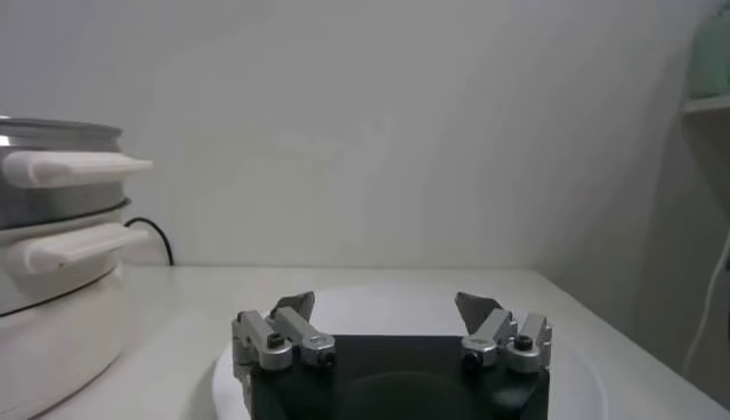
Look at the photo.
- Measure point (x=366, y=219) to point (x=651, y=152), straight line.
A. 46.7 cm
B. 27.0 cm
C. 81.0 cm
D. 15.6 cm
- A
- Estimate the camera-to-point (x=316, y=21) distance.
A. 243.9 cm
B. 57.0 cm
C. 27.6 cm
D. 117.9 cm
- B
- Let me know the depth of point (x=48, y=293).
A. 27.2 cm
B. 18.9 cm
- A
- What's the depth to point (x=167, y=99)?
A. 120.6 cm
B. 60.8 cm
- B
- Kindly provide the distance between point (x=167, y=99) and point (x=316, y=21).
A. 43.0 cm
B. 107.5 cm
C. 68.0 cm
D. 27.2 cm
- D
